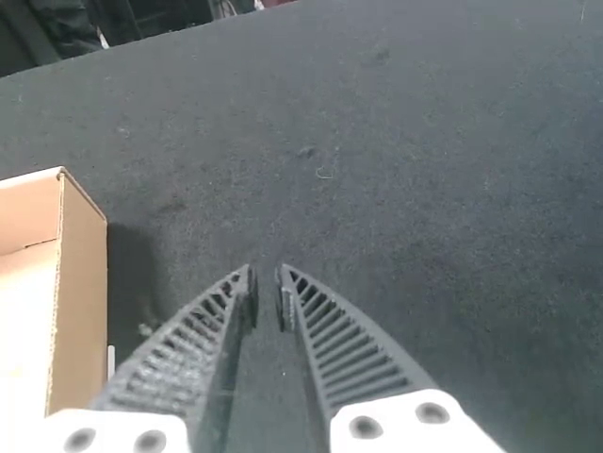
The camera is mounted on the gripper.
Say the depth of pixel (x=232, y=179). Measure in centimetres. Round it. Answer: Close to 28 cm.
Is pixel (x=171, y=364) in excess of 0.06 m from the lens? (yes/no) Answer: Yes
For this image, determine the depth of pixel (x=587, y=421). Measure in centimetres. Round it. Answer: Its depth is about 18 cm.
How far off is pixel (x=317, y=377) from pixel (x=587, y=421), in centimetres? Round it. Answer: About 15 cm.
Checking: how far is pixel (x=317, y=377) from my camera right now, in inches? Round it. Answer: The depth is 4 in.
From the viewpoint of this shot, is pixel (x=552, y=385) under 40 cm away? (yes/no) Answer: Yes
